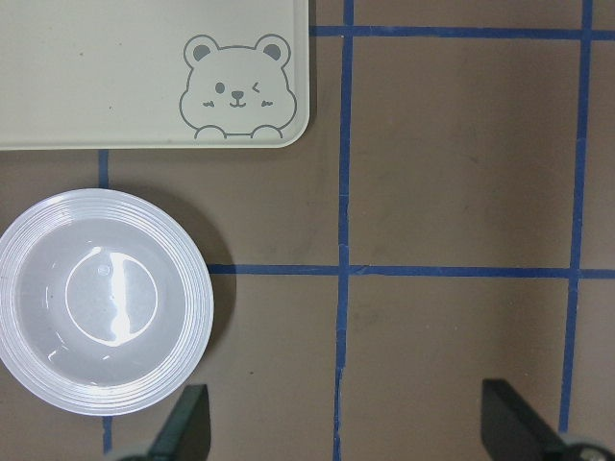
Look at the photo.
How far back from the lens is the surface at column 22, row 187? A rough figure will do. Looking through the camera, the surface at column 22, row 187 is about 457 mm away.
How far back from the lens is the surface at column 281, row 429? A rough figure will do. Looking through the camera, the surface at column 281, row 429 is about 477 mm away.
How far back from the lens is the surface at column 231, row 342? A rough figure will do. Looking through the camera, the surface at column 231, row 342 is about 469 mm away.
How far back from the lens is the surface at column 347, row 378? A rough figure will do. Looking through the camera, the surface at column 347, row 378 is about 471 mm away.
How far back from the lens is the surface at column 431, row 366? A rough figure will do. Looking through the camera, the surface at column 431, row 366 is about 470 mm away.
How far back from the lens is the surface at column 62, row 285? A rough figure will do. Looking through the camera, the surface at column 62, row 285 is about 453 mm away.
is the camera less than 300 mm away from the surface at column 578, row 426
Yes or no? no
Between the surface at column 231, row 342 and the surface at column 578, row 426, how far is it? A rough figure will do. A string stretched from the surface at column 578, row 426 to the surface at column 231, row 342 would measure 381 mm.
